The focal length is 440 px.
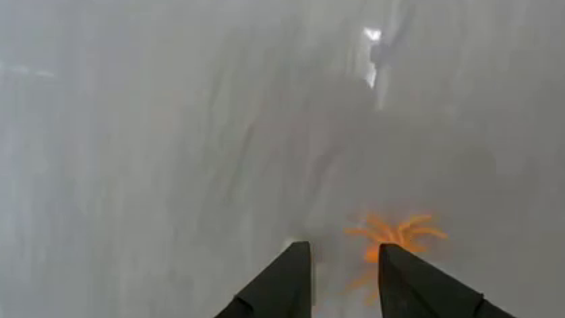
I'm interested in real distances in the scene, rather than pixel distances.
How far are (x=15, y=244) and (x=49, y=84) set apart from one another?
55 millimetres

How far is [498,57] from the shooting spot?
13.3 cm

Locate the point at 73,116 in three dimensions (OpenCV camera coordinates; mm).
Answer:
(-67, -13, 144)

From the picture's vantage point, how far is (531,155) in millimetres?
135

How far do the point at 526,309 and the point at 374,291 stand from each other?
0.05 metres

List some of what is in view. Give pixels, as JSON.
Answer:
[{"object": "orange spider", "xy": [397, 235]}]

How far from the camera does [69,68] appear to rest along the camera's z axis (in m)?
0.14

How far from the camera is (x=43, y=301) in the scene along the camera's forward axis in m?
0.15

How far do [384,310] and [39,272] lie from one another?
0.390 feet

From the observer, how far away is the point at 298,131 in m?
0.14

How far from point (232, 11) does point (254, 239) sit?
7.2 cm

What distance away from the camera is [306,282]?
0.277ft

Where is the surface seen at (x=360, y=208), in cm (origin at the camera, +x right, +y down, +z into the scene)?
(2.6, 1.6, 14.0)

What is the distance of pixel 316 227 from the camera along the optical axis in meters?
0.14

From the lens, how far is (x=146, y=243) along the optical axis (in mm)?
146
